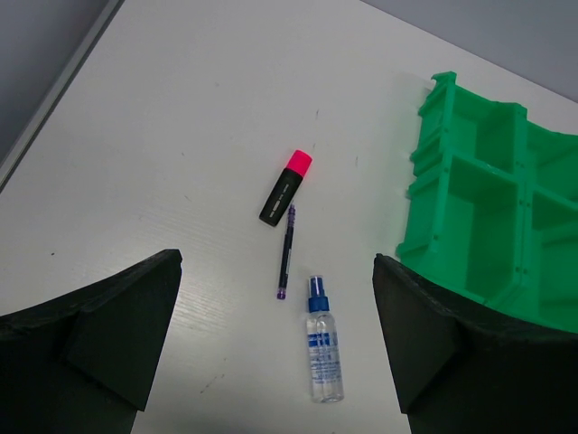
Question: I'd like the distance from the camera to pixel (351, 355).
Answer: 0.404 meters.

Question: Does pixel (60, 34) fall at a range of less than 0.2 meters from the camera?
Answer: No.

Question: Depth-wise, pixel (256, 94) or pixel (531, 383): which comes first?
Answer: Pixel (531, 383).

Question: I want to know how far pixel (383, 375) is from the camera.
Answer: 0.406 meters.

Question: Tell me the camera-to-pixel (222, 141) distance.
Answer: 0.445 meters.

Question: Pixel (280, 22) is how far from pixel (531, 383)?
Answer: 0.583 meters.

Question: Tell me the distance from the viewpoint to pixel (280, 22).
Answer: 0.535 meters.

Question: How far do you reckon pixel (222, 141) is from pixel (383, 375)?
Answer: 0.340 meters.

